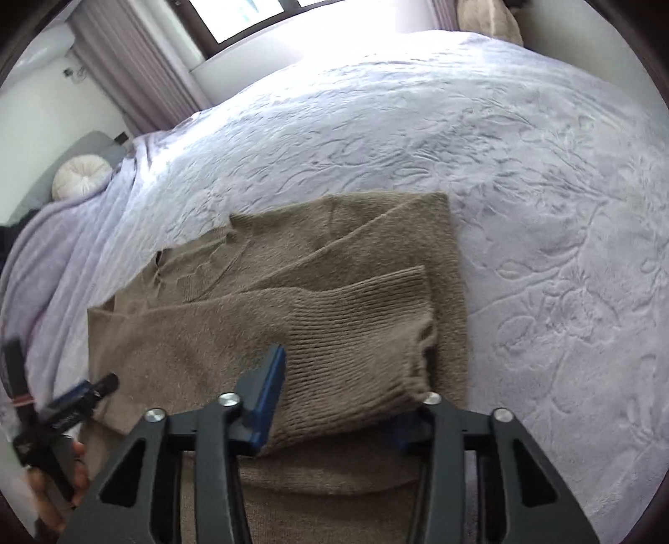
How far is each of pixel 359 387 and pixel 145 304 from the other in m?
0.245

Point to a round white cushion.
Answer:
[82, 175]

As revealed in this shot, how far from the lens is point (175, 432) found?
0.062 m

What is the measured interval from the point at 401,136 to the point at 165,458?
0.271m

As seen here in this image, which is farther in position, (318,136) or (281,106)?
(281,106)

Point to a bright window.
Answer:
(243, 16)

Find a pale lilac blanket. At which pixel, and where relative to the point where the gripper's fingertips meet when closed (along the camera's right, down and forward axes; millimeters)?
(523,175), offset (139, -116, 3)

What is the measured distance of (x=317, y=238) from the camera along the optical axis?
0.541ft

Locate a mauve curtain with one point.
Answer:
[134, 70]

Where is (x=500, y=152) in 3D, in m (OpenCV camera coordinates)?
(0.136, -0.105, 0.149)

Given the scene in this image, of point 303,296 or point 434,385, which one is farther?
point 303,296

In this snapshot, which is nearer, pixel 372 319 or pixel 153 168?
pixel 372 319

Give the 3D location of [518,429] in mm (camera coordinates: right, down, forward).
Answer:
(60, 45, 55)

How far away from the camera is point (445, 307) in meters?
0.111

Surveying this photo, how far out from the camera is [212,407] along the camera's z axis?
2.78 inches

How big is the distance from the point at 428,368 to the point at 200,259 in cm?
21.3

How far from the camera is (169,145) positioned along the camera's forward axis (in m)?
0.879

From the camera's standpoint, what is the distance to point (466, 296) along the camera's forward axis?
0.382 feet

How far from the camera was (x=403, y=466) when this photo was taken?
83 mm

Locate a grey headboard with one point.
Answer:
(90, 143)

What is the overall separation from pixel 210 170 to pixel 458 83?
1.299 feet

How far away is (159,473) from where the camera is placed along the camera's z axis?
44mm
